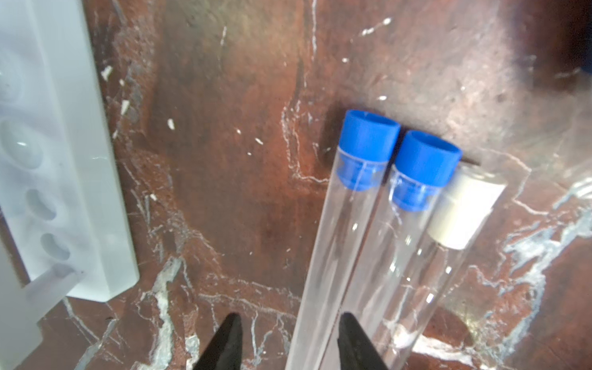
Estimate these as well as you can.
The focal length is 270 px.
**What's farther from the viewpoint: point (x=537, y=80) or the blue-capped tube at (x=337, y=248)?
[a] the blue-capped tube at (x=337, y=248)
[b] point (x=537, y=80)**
a

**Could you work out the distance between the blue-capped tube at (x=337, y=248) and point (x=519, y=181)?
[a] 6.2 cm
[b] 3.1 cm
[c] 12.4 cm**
a

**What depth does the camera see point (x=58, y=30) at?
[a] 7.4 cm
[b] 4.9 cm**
a

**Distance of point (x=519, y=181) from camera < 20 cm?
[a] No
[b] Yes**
b

